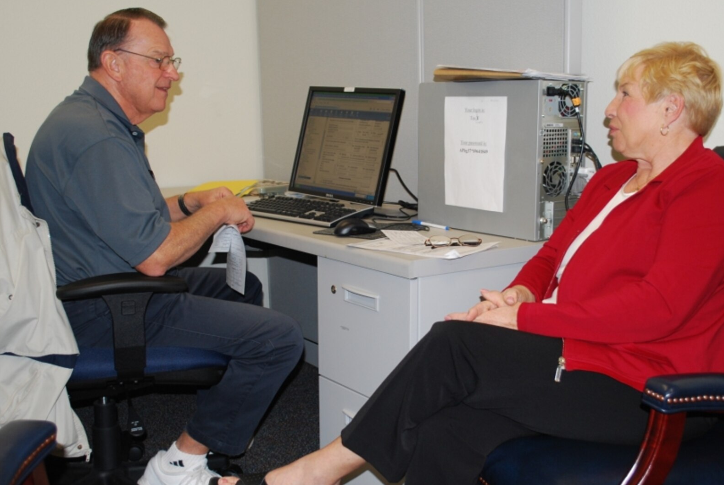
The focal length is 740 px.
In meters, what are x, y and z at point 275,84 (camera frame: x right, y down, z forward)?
(-0.35, -0.63, 3.01)

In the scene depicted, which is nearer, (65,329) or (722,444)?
(722,444)

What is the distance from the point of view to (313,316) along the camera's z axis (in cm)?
302

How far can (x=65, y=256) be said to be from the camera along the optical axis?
1836mm

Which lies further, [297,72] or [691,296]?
[297,72]

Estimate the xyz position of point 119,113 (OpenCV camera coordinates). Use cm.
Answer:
(-63, -33, 196)

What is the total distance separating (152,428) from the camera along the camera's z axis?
2.52 meters

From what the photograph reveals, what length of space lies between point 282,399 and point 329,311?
93cm

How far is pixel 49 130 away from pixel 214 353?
0.66 meters

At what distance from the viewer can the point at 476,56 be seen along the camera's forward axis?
2094 mm

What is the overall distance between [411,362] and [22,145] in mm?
1910

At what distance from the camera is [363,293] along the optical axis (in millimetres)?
1761

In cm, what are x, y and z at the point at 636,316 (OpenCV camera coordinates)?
(50, 13, 132)

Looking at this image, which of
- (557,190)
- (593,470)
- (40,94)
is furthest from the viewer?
(40,94)

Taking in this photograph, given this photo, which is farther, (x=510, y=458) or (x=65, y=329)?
(x=65, y=329)

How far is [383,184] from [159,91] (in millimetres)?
684

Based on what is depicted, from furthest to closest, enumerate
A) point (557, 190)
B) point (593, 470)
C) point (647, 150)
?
point (557, 190) → point (647, 150) → point (593, 470)

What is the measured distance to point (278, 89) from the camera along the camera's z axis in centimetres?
299

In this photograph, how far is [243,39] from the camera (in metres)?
3.06

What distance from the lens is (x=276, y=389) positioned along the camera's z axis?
1.89 metres

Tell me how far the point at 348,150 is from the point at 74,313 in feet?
3.19

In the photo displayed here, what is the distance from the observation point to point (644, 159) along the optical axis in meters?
1.52

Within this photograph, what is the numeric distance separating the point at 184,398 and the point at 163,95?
118 centimetres
